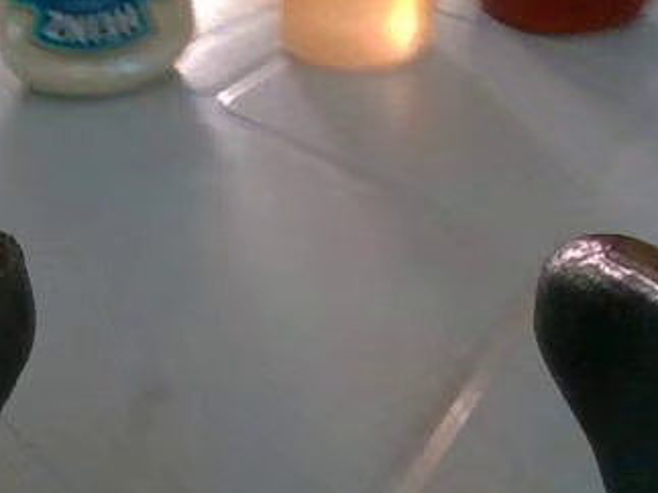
### What depth would a depth sensor at the camera report for the spot at pixel (x=479, y=121)?
253 mm

### What's the range from the camera to the spot at pixel (x=329, y=292)?
183 mm

### From this vantage point, how far off is the spot at pixel (x=218, y=477)?
142 mm

### Which would the camera see as farther away: the spot at pixel (x=233, y=253) or the spot at pixel (x=58, y=76)?
the spot at pixel (x=58, y=76)

### Range to the spot at pixel (x=117, y=216)?
207 mm

### does the spot at pixel (x=90, y=53) exceed 380 mm in distance from the camera
Write 1 for yes and 0 for no.
0

